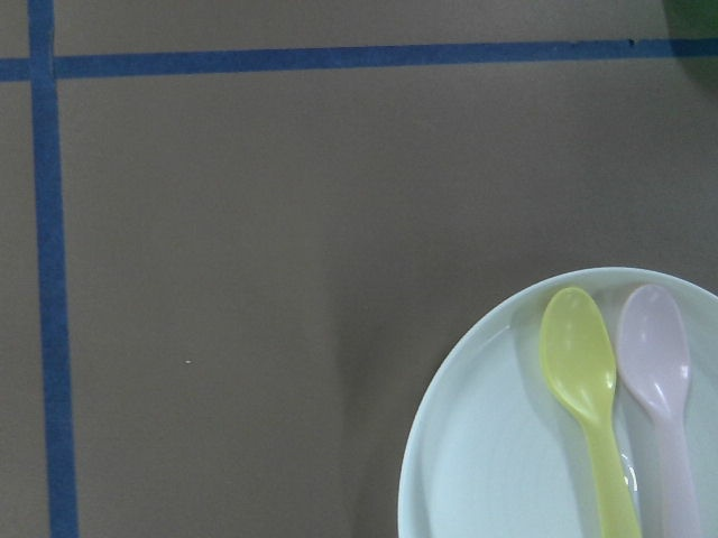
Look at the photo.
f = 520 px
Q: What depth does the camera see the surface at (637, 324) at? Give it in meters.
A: Around 0.217 meters.
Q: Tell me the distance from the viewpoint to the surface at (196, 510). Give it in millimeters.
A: Around 201 millimeters.
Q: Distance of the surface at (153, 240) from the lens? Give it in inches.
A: Around 8.3 inches.
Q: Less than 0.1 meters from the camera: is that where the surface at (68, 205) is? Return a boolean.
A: False
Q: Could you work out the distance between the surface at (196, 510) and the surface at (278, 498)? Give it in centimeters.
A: Around 3.1 centimeters.
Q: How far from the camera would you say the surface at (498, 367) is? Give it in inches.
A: Around 8.5 inches.
